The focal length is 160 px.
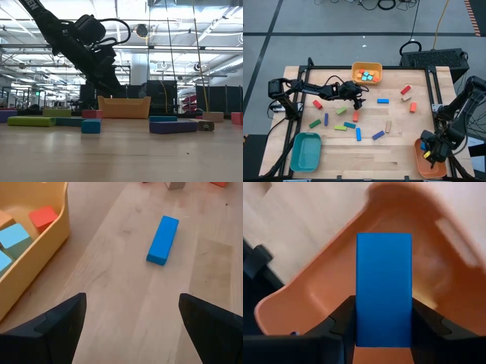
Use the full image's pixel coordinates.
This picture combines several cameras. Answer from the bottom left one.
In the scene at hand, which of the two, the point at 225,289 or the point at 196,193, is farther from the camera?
the point at 196,193

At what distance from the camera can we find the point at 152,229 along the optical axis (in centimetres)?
24.5

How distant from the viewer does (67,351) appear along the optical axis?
7.6 centimetres

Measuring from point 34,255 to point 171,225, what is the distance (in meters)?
0.18

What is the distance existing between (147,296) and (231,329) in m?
0.13

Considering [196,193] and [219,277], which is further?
[196,193]

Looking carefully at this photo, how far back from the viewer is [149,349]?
16.4 cm

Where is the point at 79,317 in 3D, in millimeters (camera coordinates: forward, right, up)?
(92, -24, -25)

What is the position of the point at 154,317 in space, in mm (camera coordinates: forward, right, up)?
(181, 36, -49)

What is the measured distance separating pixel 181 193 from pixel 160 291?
19.9 cm

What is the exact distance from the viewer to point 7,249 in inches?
6.98

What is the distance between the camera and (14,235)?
186 millimetres

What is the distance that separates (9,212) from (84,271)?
15.3 cm

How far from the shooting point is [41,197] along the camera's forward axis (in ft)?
0.72

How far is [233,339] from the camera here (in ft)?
0.21

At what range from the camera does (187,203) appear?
278 millimetres

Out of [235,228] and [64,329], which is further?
[235,228]
